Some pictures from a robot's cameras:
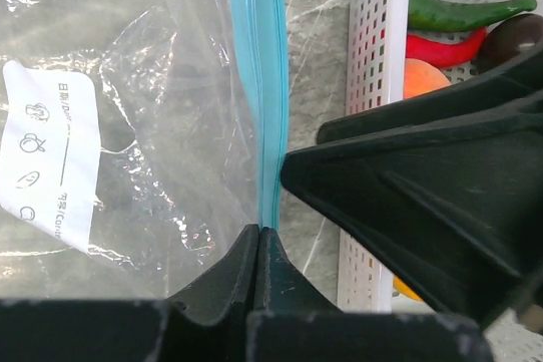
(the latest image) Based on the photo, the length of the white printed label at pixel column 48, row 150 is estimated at 10 cm.
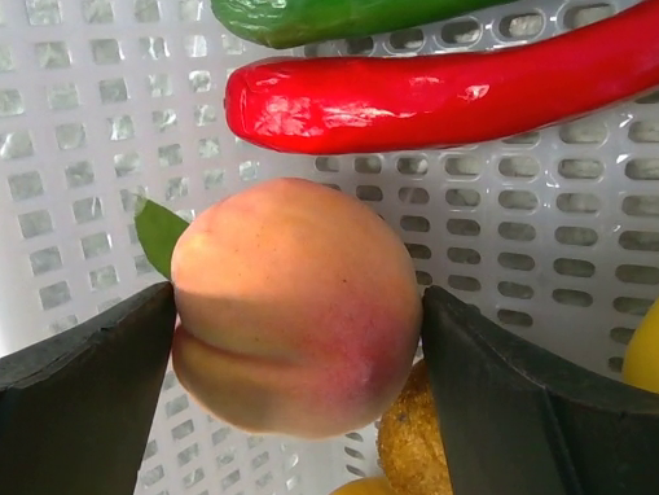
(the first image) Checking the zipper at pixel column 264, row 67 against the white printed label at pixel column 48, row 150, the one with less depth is the zipper.
